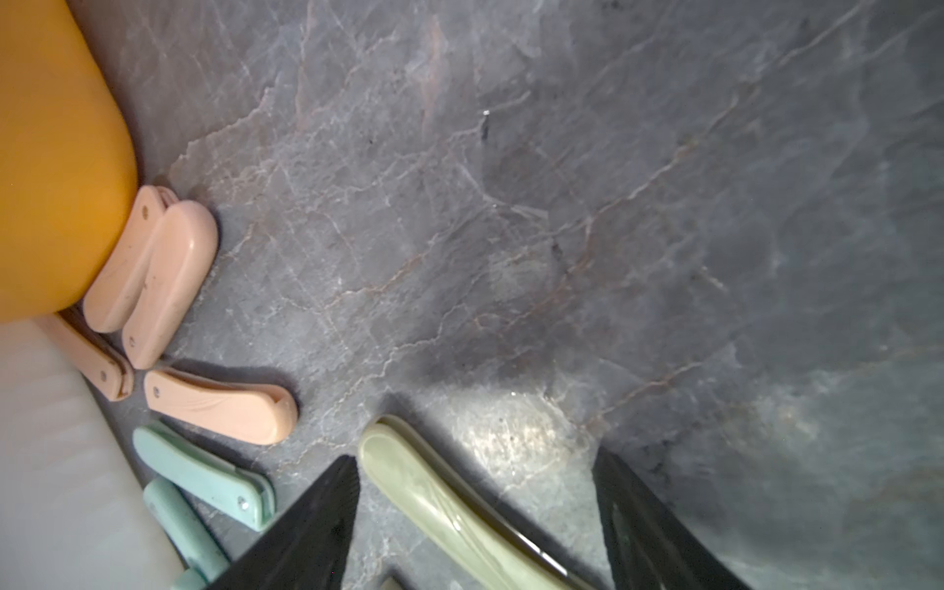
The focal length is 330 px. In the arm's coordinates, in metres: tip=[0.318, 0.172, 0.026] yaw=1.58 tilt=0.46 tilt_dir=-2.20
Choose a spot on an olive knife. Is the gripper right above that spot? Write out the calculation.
Olive knife: at (439, 510)
Spot straight below the gripper: (488, 450)
Gap right in the picture ~ -0.014 m
Gap up in the picture ~ -0.020 m
Picture right, in the arm's axes = (cos(yaw), sin(yaw)) = (cos(1.58), sin(1.58)) = (-0.009, 1.000)
Picture up, in the arm's axes = (-sin(yaw), cos(yaw)) = (-1.000, -0.009)
Move = gap right * picture right + gap up * picture up = -0.014 * (-0.009, 1.000) + (-0.020) * (-1.000, -0.009) = (0.020, -0.014) m
Target = tip + move = (0.318, 0.172) + (0.020, -0.014) = (0.338, 0.158) m
Distance to move = sqrt(0.020**2 + (-0.014)**2) = 0.024 m
Lined up (within 0.02 m)? 0.024 >= 0.02, so no
